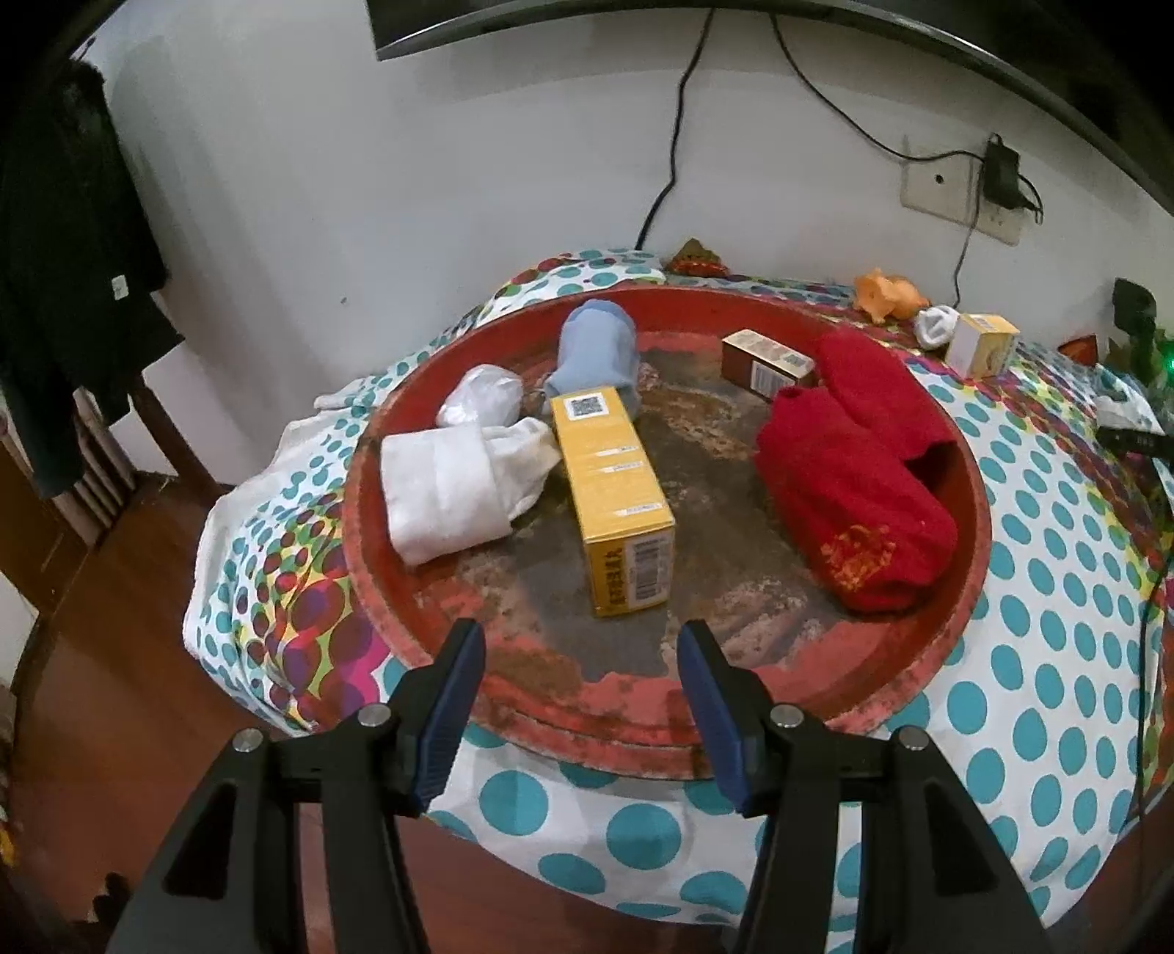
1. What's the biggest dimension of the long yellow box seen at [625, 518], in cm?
9.7
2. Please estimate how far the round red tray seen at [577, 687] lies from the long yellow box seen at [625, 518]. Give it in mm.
68
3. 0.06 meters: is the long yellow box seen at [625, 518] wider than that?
no
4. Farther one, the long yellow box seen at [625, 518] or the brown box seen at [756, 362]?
brown box
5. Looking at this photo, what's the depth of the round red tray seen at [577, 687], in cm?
16.1
